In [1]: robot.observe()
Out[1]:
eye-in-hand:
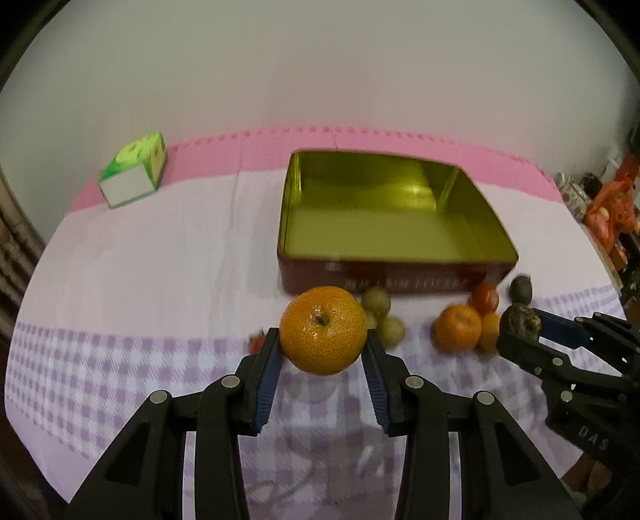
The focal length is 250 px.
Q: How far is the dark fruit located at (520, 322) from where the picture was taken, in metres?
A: About 0.118 metres.
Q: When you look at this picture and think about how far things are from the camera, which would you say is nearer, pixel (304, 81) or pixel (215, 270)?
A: Closer: pixel (215, 270)
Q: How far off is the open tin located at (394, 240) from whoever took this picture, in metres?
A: The camera is 0.262 metres from the open tin located at (394, 240).
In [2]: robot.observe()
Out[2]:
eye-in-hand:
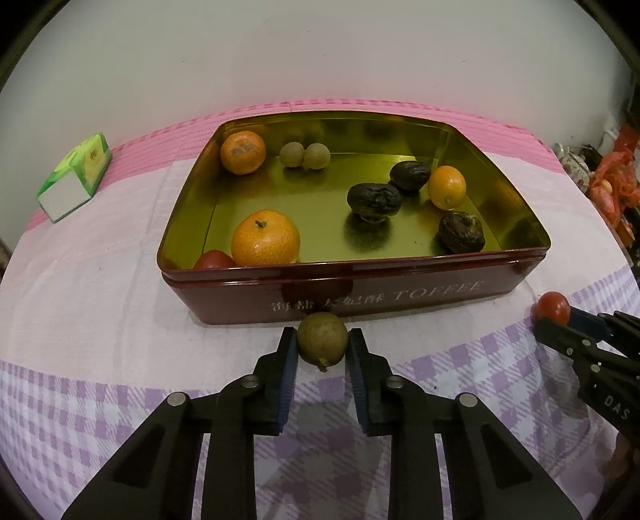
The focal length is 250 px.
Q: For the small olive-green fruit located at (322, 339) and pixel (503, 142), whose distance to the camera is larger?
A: I think pixel (503, 142).
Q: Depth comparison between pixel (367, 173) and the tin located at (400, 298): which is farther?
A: Pixel (367, 173) is further away.
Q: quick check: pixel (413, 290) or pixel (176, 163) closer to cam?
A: Pixel (413, 290).
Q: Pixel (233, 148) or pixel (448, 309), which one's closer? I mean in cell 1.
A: The nearer one is pixel (448, 309).
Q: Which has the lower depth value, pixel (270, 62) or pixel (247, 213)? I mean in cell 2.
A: Pixel (247, 213) is the nearer one.
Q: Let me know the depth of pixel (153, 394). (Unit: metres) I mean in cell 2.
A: Maybe 0.105 metres.
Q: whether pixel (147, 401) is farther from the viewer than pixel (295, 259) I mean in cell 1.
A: no
